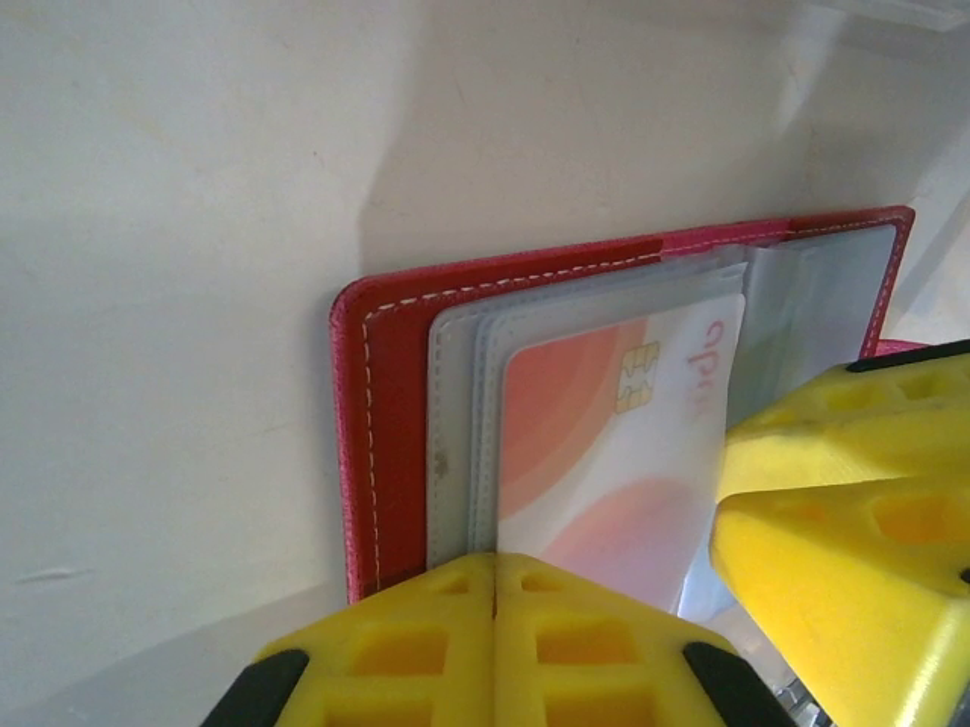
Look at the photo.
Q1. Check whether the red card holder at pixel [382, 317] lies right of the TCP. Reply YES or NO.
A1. NO

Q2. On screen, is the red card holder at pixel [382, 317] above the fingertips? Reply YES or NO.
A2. YES

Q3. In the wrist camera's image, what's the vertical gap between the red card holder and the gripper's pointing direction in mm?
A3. 47 up

